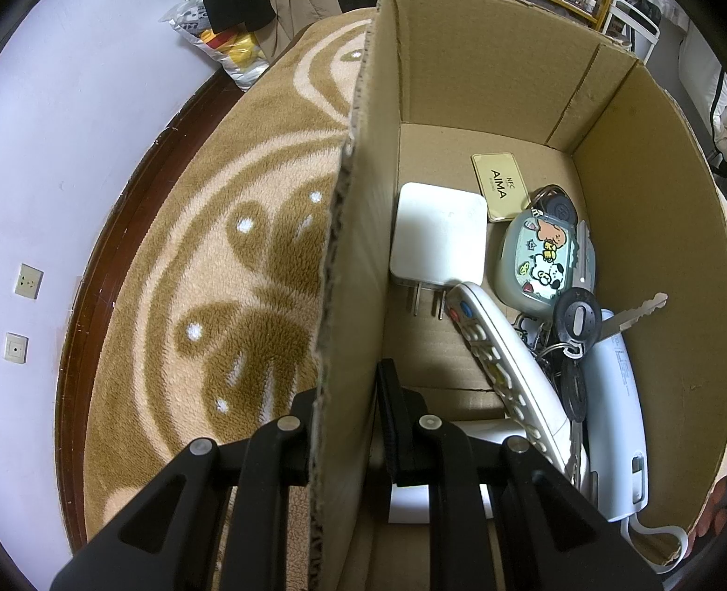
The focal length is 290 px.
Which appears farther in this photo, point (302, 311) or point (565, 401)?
point (302, 311)

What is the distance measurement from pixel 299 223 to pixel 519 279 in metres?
0.132

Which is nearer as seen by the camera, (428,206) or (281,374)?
(428,206)

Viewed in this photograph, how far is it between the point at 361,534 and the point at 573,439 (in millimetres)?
113

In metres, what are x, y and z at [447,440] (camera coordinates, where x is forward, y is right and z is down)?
(0.068, 0.023, 0.039)

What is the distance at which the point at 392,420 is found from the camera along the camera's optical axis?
0.080 metres

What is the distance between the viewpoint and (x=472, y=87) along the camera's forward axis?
0.127 metres

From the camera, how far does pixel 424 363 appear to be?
0.139m

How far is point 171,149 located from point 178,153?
0.117ft

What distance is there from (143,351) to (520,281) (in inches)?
9.44

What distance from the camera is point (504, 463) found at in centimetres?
6.1

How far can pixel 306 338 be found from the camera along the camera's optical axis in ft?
0.522

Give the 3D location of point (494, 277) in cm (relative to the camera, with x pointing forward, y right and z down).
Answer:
(13.9, 6.9, -0.9)

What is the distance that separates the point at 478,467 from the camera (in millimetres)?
63

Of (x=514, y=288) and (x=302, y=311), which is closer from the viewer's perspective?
(x=514, y=288)

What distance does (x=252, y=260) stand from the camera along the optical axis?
17.0 centimetres

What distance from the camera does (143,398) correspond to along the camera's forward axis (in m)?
0.151
